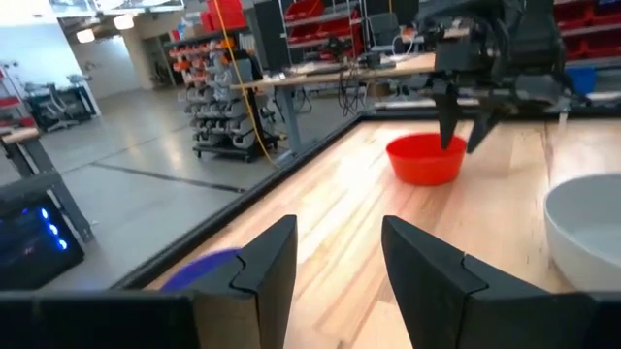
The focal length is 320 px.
Tell me the sideways distance I'd have to cover to line up with the round red plastic bowl at (x=425, y=165). Tell me briefly. Around 15.0cm to the right.
Tell me the sideways offset of the grey bowl at (x=583, y=202) relative to the end effector. Tell me briefly. Just about 26.0cm to the right.
Is the round red plastic bowl at (x=425, y=165) still farther away than 60cm along the line the tool tip is pointing? Answer yes or no. no
